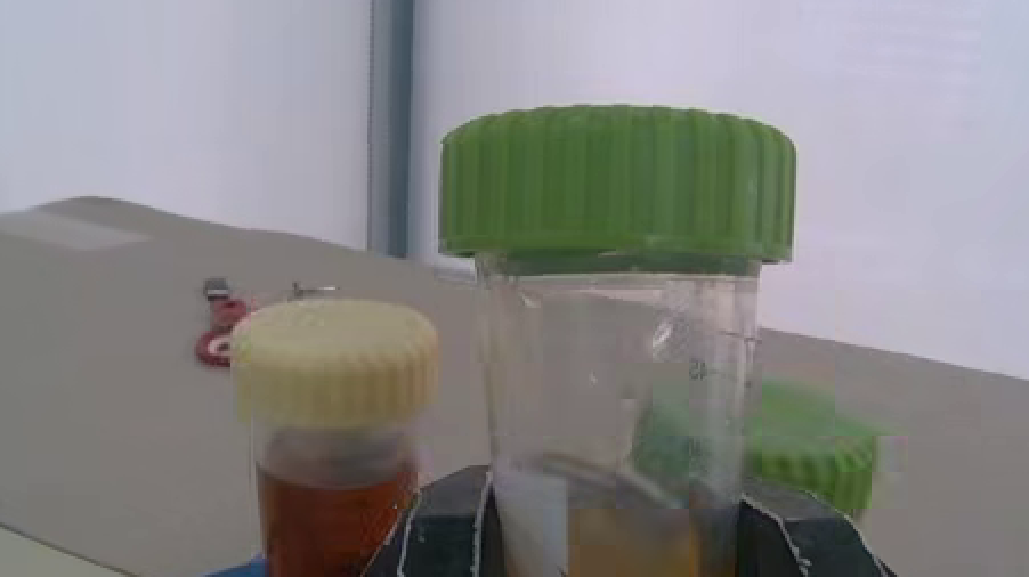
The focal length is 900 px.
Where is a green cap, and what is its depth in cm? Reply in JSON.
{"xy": [662, 181], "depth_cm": 7.0}
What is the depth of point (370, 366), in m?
0.141
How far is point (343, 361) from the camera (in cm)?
13.9
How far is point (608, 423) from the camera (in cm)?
7.7
